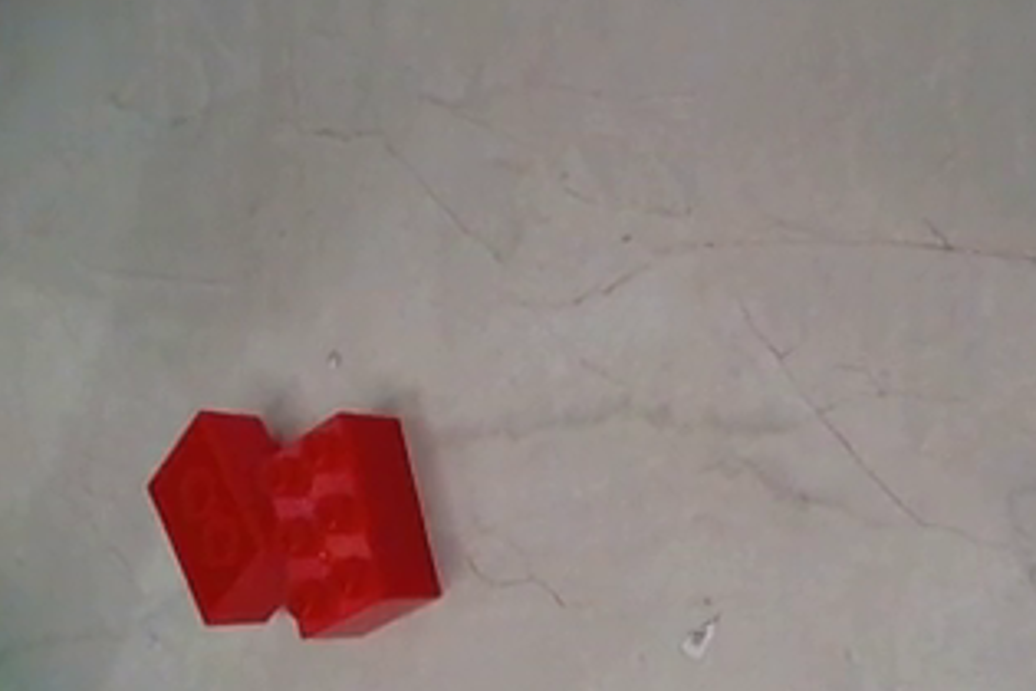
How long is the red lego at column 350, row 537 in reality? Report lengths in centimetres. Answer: 5.0 cm
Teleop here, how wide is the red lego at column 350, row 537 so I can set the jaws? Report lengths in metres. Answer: 0.036 m
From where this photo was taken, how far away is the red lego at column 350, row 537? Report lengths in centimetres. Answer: 30.6 cm
